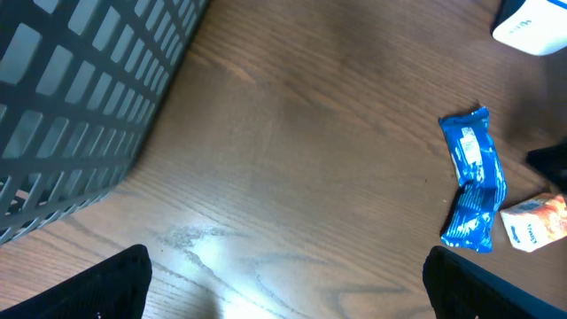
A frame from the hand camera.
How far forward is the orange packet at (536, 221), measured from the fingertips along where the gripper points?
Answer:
Something like 22.4 cm.
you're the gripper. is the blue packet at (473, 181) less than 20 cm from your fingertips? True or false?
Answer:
false
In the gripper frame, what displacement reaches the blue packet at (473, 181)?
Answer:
In the end effector's frame, the offset from the fingertips to the blue packet at (473, 181) is 25.1 cm right, 12.0 cm down and 25.9 cm forward.
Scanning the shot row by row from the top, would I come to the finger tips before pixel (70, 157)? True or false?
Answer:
False.
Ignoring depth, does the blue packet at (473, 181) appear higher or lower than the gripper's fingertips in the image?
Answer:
In the image, the blue packet at (473, 181) appears higher than the gripper's fingertips.
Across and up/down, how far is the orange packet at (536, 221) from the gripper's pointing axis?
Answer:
The sideways and vertical offset from the gripper's axis to the orange packet at (536, 221) is 32.3 cm right and 15.9 cm down.
